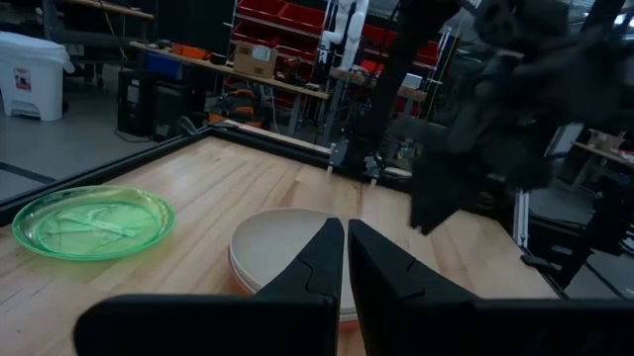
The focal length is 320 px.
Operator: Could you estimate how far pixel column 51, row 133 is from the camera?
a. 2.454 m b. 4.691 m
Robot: a
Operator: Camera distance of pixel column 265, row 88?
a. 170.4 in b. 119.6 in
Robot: b
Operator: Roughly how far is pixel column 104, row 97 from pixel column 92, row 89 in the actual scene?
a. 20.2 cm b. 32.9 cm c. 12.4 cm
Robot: b
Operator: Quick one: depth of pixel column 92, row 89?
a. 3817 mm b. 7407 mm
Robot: a
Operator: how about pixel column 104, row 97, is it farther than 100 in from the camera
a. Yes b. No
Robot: a
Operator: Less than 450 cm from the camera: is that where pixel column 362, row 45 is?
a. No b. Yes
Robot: b
